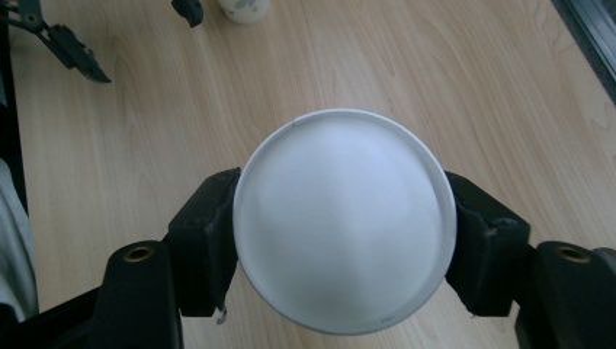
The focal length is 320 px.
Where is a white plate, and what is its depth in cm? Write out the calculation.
Pixel: (345, 208)
Edge pixels: (234, 221), (455, 221)
Span in the image = 455 - 234 = 221 px
Actual span ≈ 5.3 cm
Depth = focal length * actual span / span in the image = 320 * 5.3 / 221 = 7.7 cm
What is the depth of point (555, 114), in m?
0.31
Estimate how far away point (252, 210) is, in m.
0.08
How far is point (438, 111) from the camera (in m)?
0.32
